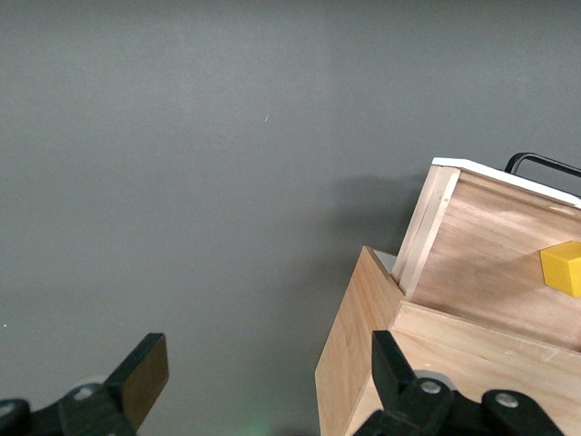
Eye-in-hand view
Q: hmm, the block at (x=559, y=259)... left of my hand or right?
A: Right, judging by the image.
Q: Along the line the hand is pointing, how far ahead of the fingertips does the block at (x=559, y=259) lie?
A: Still 256 mm.
